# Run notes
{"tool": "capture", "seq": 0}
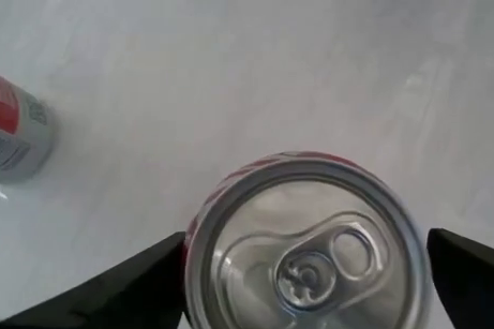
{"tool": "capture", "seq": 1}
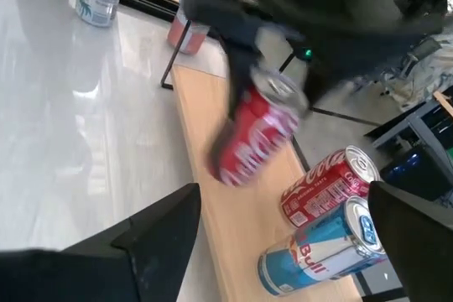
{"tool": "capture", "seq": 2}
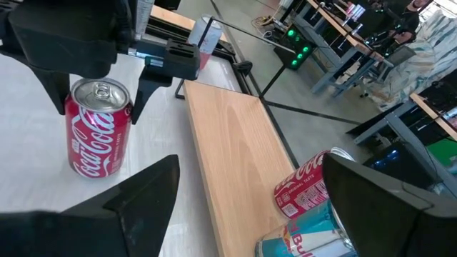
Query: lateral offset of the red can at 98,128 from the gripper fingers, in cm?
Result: 14.3 to the left
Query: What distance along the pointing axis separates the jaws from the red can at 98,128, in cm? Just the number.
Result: 12.3
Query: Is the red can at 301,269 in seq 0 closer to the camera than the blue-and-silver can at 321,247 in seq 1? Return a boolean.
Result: True
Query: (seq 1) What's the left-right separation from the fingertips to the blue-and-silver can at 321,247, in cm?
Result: 4.7 to the right
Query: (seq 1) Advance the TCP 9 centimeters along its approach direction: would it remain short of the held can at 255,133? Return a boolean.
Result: True
